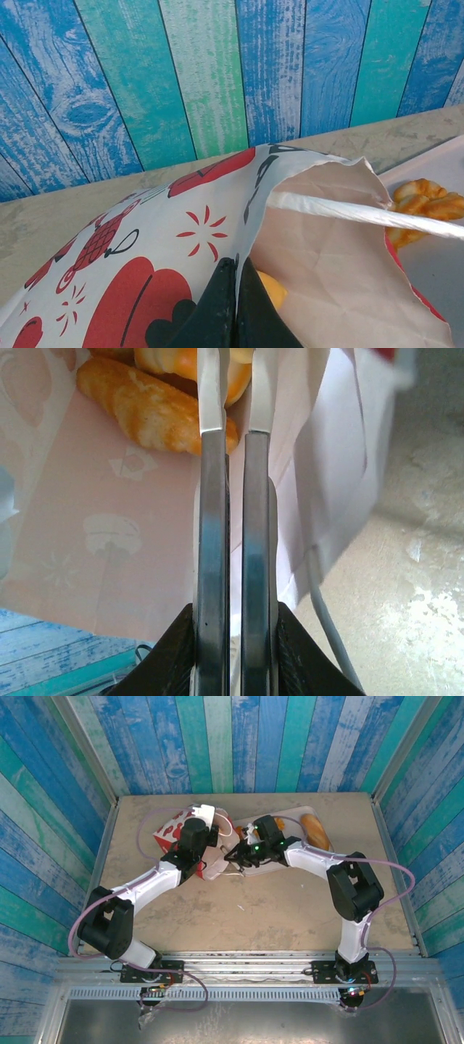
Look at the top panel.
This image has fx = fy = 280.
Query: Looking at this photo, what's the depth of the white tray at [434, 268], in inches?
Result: Approx. 11.9 in.
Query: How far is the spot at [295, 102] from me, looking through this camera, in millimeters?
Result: Approx. 466 mm.
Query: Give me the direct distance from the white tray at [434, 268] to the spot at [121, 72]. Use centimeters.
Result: Approx. 45.0 cm.
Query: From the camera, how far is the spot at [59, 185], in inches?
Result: Approx. 18.9 in.
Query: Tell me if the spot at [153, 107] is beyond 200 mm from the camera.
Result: Yes.
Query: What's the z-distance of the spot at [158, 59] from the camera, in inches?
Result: Approx. 15.1 in.
